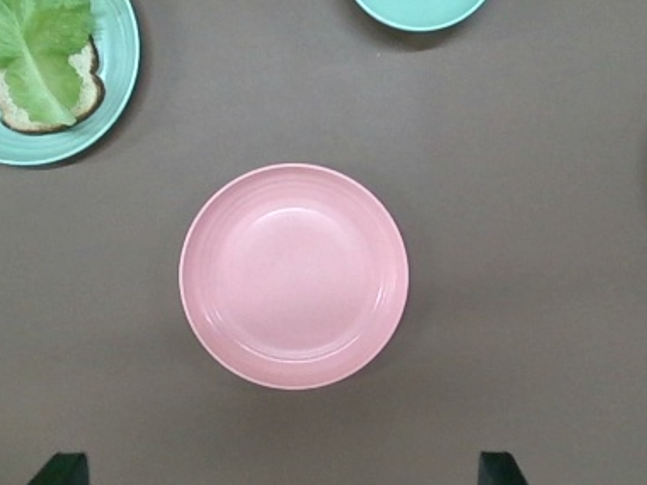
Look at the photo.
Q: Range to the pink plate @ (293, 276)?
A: 0.585 metres.
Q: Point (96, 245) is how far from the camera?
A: 0.588 metres.
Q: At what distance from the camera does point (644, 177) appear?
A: 0.587 metres.
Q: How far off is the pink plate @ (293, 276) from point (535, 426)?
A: 0.262 metres.
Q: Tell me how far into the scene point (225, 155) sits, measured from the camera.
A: 0.581 metres.
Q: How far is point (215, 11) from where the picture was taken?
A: 0.566 metres.
